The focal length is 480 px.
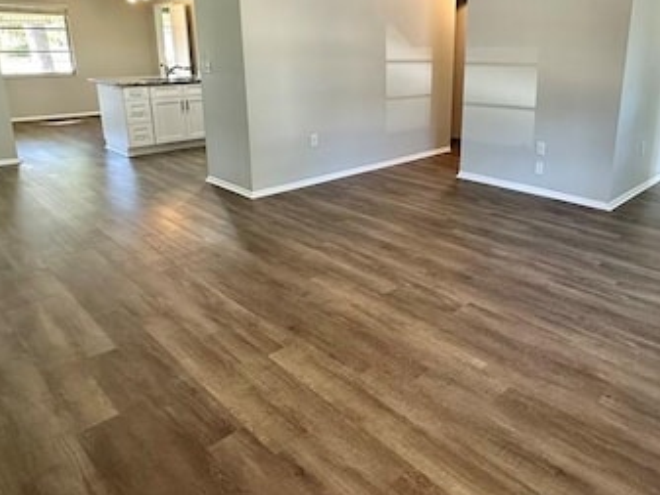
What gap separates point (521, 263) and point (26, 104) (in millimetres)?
9502

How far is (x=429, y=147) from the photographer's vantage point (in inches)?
247

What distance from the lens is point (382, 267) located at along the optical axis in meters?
3.31

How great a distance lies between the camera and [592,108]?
3903mm

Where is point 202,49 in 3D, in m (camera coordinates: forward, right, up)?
(4.83, -1.25, 2.03)

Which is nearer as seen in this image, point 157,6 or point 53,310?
point 53,310

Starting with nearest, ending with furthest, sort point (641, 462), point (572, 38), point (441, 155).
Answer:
point (641, 462) → point (572, 38) → point (441, 155)

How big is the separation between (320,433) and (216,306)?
46.5 inches

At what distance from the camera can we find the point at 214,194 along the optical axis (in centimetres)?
501

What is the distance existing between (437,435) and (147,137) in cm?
601

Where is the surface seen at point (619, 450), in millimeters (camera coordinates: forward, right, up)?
(1812, 1098, -747)

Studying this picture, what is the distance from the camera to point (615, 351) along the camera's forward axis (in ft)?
7.62

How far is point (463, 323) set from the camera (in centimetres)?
263

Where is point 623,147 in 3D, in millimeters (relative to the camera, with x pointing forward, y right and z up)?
(4009, 2712, 918)

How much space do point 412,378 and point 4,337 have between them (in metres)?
2.08

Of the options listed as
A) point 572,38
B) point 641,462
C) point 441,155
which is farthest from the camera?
point 441,155

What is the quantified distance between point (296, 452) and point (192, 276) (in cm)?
166

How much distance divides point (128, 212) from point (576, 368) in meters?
3.84

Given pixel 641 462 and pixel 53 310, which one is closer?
pixel 641 462

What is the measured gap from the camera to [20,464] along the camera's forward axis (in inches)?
79.8

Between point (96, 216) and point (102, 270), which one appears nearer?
point (102, 270)

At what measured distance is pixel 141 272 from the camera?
134 inches

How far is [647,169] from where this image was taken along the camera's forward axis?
459cm
